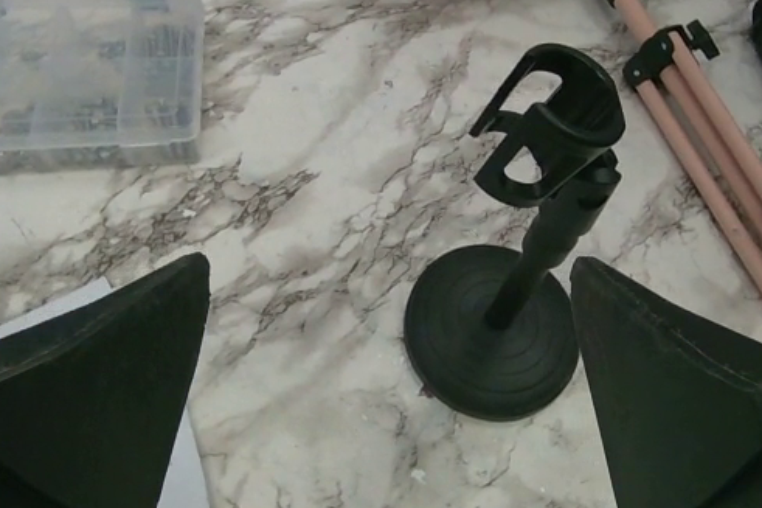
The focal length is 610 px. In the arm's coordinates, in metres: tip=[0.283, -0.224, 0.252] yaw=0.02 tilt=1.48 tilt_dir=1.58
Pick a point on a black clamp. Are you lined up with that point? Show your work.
Black clamp: at (654, 55)
Where the gripper would land if lowered vertically: (355, 463)
Offset right in the picture ≈ 0.223 m
Offset up in the picture ≈ 0.302 m
Picture right, in the arm's axes = (cos(yaw), sin(yaw)) = (cos(0.02), sin(0.02)) = (1.000, 0.020)
Picture up, in the arm's axes = (-sin(yaw), cos(yaw)) = (-0.020, 1.000)
Move = offset right × picture right + offset up × picture up = 0.223 × (1.000, 0.020) + 0.302 × (-0.020, 1.000) = (0.217, 0.306) m
New position = tip + move = (0.283, -0.224) + (0.217, 0.306) = (0.500, 0.082) m
Distance to move = √(0.217² + 0.306²) = 0.375 m
Lined up (within 0.02 m)? 0.375 ≥ 0.02, so no
